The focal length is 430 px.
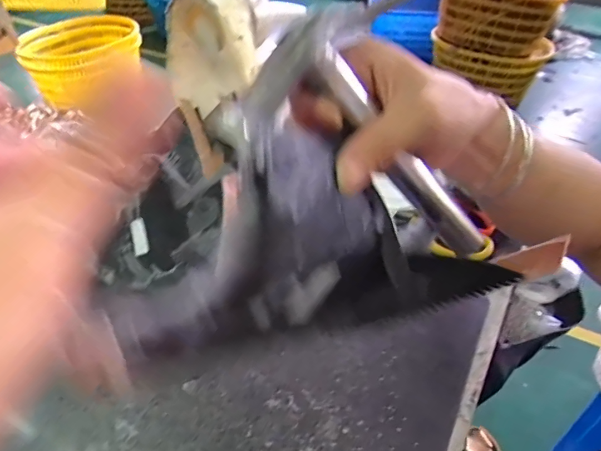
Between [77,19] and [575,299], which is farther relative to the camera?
[77,19]

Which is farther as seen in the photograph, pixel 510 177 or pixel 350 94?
pixel 510 177

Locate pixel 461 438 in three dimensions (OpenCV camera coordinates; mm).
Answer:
(147, 195, 396)

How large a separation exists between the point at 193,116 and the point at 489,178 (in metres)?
0.393

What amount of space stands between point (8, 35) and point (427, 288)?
4.187ft

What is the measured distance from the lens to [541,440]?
110.6cm

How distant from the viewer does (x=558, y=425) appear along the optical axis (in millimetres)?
1147

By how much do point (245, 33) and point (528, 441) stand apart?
117.5cm

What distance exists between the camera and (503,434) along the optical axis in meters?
1.123

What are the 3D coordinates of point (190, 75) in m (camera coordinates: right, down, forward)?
(-0.156, -0.213, 0.615)

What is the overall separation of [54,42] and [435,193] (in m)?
2.498

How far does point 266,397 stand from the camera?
401mm

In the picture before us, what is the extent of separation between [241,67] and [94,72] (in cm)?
210.4

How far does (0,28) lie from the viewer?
1.088m

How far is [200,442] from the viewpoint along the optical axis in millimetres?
371

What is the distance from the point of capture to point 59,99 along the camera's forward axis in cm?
230.1

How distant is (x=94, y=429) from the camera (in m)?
0.371

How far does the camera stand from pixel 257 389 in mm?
406

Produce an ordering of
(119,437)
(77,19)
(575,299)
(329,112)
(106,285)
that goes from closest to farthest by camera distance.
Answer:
(329,112)
(119,437)
(106,285)
(575,299)
(77,19)

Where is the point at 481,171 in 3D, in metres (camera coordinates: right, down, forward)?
(0.117, -0.035, 0.281)

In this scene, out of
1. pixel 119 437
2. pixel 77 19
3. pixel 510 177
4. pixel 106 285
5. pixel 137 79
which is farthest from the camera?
pixel 137 79

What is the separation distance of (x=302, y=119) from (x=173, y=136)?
0.376 metres
